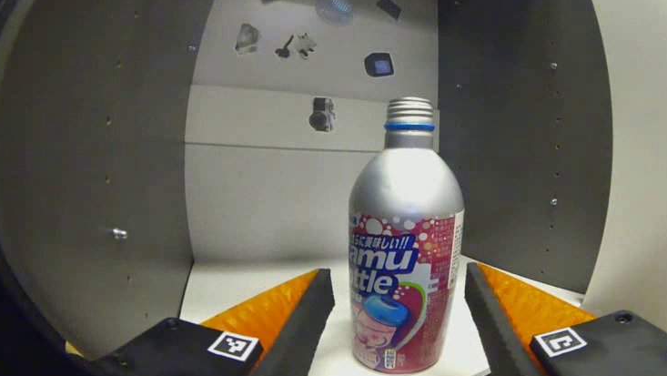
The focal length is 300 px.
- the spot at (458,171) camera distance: 0.392 m
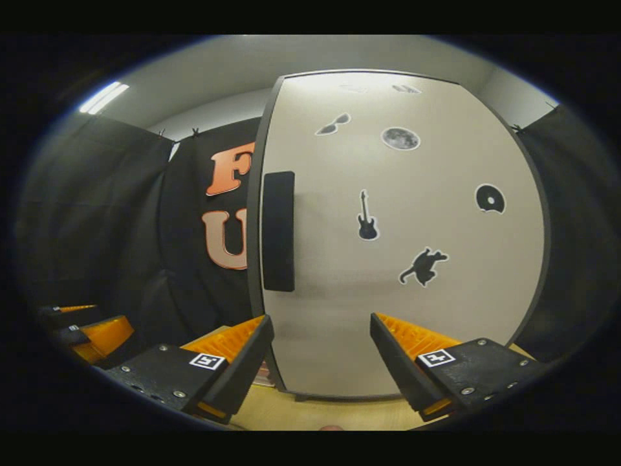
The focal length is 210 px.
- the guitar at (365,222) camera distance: 0.226 m
